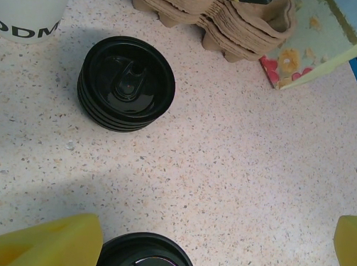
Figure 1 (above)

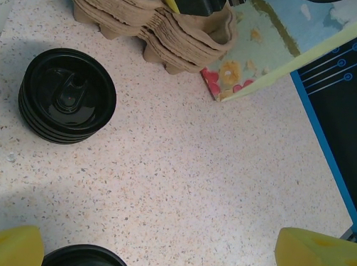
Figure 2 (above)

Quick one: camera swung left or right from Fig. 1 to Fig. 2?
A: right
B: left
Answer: A
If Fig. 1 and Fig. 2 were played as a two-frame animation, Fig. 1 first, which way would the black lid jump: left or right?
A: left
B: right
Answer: A
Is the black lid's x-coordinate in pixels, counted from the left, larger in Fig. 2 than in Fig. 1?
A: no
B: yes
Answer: A
